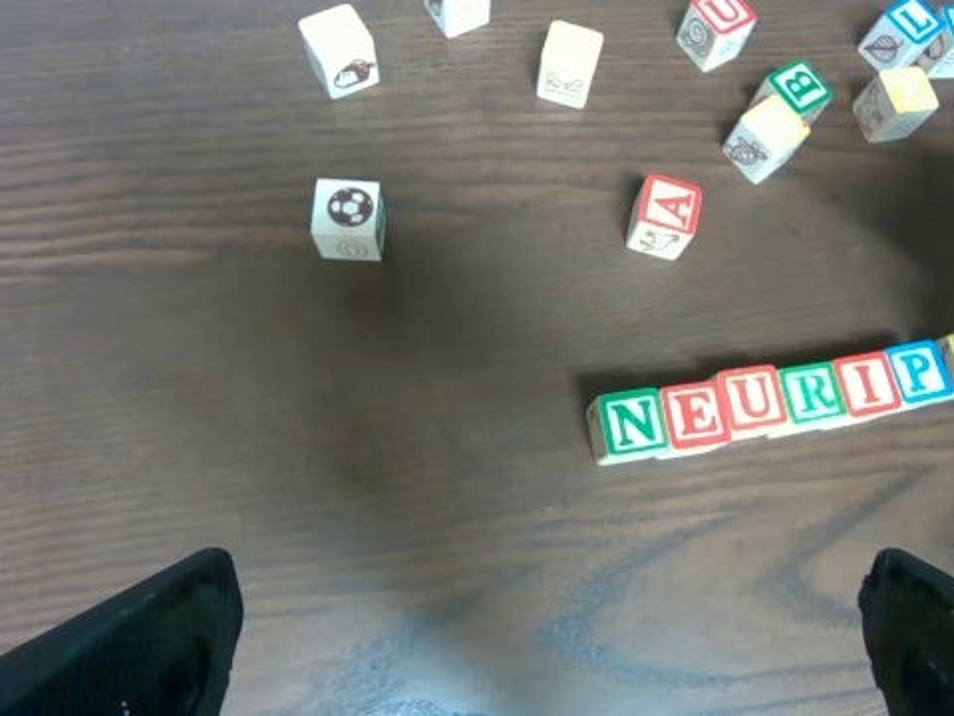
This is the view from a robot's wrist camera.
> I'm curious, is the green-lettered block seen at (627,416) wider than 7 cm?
no
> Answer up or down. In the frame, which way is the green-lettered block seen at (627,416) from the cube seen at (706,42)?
down
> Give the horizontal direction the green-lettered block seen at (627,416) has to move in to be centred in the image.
left
